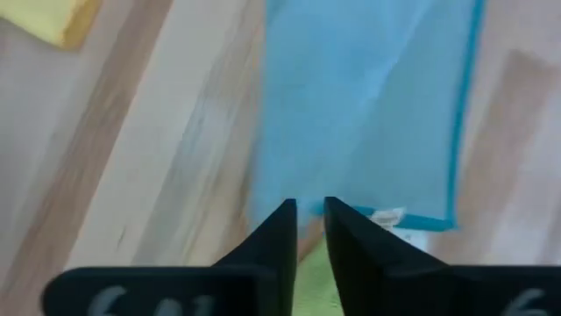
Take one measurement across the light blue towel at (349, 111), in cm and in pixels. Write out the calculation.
Actual size ≈ 16.2 cm
Opposite edges: (263, 104), (461, 121)
Size in the image = sqrt((461 - 263)^2 + (121 - 104)^2) = 199 px
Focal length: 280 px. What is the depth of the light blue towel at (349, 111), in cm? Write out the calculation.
Distance from the camera = focal length * actual size / size in the image = 280 * 16.2 / 199 = 22.8 cm
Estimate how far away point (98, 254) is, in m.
0.205
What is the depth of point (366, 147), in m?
0.224
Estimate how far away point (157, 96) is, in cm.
20.7
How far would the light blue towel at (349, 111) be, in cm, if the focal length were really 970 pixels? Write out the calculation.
Distance from the camera = focal length * actual size / size in the image = 970 * 16.2 / 199 = 79.0 cm
